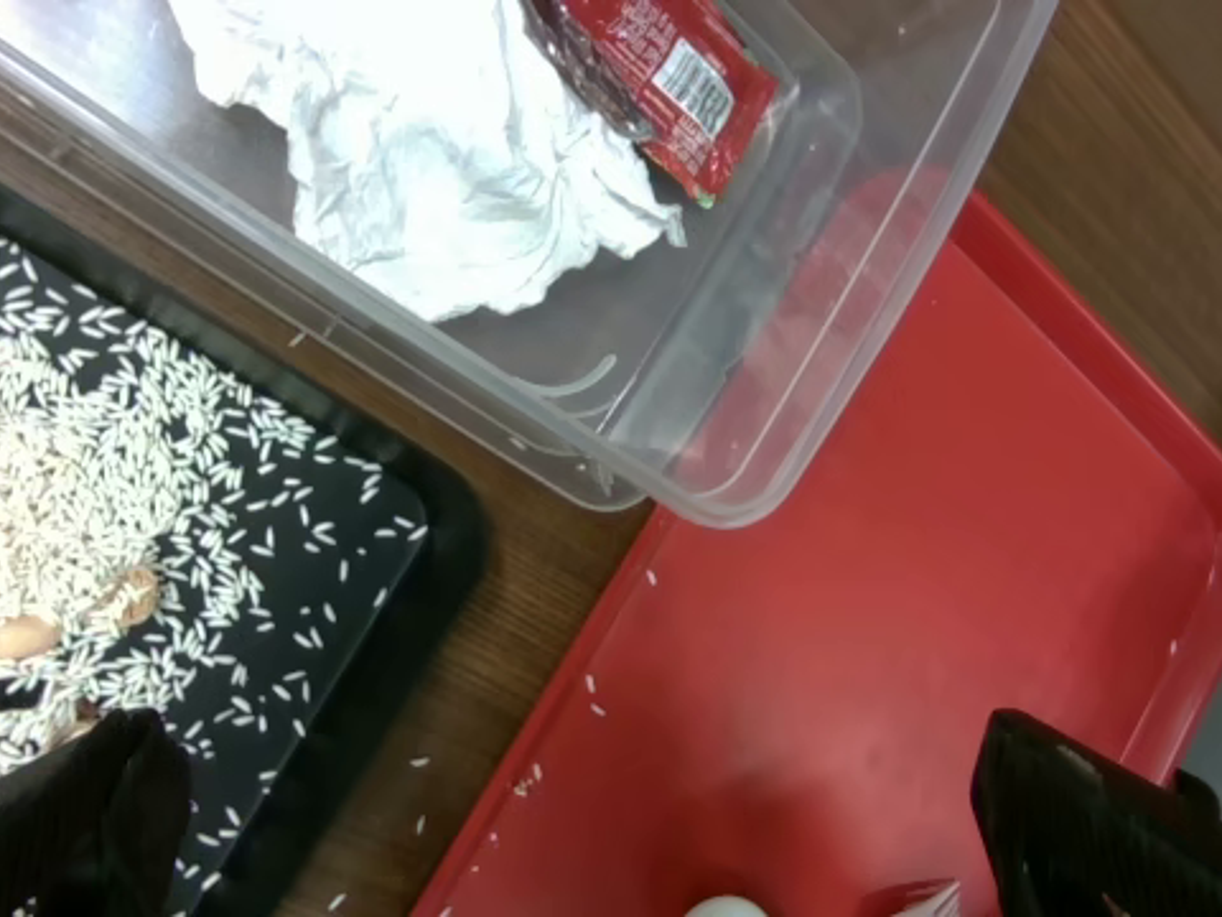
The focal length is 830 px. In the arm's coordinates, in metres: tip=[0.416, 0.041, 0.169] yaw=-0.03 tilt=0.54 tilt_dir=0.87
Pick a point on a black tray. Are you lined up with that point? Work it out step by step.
Black tray: at (395, 594)
Where the gripper would land: (382, 543)
Error right in the picture ~ 0.005 m
Error up in the picture ~ -0.017 m
Picture right, in the arm's axes = (cos(yaw), sin(yaw)) = (cos(-0.03), sin(-0.03)) = (1.000, -0.030)
Picture up, in the arm's axes = (-sin(yaw), cos(yaw)) = (0.030, 1.000)
Move = error right * picture right + error up * picture up = 0.005 * (1.000, -0.030) + (-0.017) * (0.030, 1.000) = (0.004, -0.017) m
Goal = tip + move = (0.416, 0.041) + (0.004, -0.017) = (0.420, 0.024) m
Distance to move = sqrt(0.004**2 + (-0.017)**2) = 0.017 m
Lined up (within 0.02 m)? 0.017 < 0.02, so yes
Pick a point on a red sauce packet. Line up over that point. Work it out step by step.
Red sauce packet: at (673, 52)
Where the gripper would land: (382, 543)
Error right in the picture ~ 0.088 m
Error up in the picture ~ 0.159 m
Picture right, in the arm's axes = (cos(yaw), sin(yaw)) = (cos(-0.03), sin(-0.03)) = (1.000, -0.030)
Picture up, in the arm's axes = (-sin(yaw), cos(yaw)) = (0.030, 1.000)
Move = error right * picture right + error up * picture up = 0.088 * (1.000, -0.030) + 0.159 * (0.030, 1.000) = (0.093, 0.156) m
Goal = tip + move = (0.416, 0.041) + (0.093, 0.156) = (0.509, 0.197) m
Distance to move = sqrt(0.093**2 + 0.156**2) = 0.182 m
Lined up before the move (within 0.02 m)? 0.182 >= 0.02, so no
